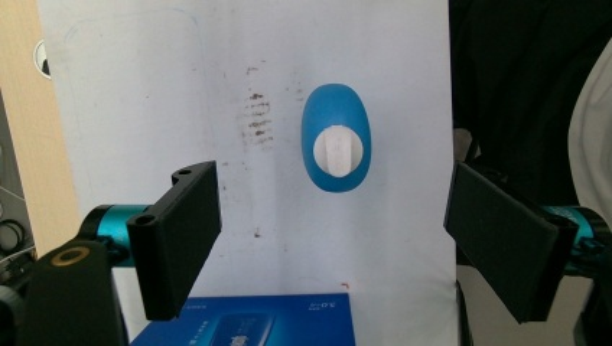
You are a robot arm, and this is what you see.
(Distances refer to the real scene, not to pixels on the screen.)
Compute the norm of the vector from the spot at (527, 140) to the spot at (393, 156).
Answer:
The spot at (527, 140) and the spot at (393, 156) sit about 16.9 cm from each other.
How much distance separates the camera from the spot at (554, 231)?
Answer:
The spot at (554, 231) lies at roughly 6.5 cm from the camera.
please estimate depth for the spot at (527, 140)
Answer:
The image puts the spot at (527, 140) at a depth of 39.0 cm.
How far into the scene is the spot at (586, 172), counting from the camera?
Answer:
The depth at the spot at (586, 172) is 37.6 cm.
